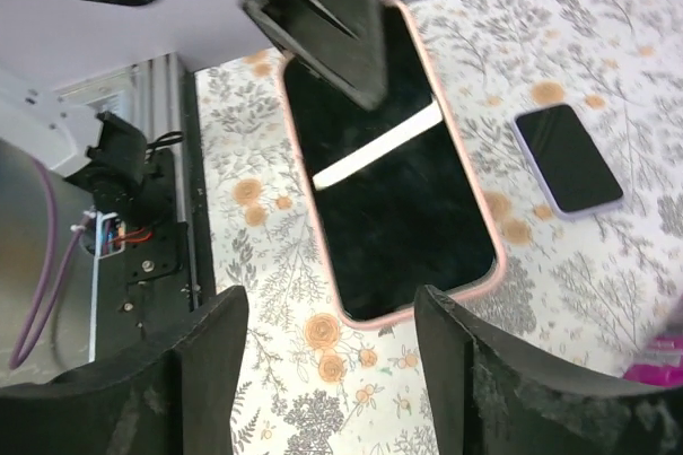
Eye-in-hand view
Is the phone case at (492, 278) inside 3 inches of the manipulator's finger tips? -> Yes
